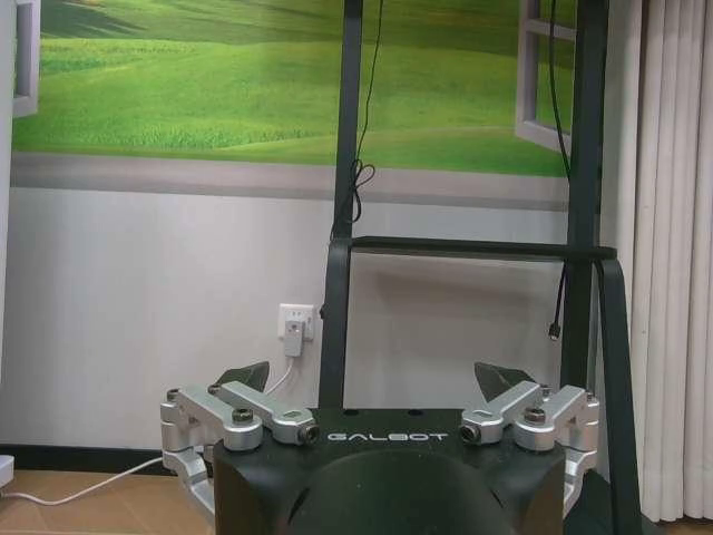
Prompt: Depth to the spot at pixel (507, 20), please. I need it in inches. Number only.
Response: 42.0

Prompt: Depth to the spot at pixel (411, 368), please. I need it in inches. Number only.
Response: 42.3

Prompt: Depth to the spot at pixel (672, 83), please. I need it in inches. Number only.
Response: 36.7

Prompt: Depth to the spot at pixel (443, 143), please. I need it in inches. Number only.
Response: 42.0

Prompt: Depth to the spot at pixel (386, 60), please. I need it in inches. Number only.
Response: 41.8

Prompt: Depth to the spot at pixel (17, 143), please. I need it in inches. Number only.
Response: 41.2

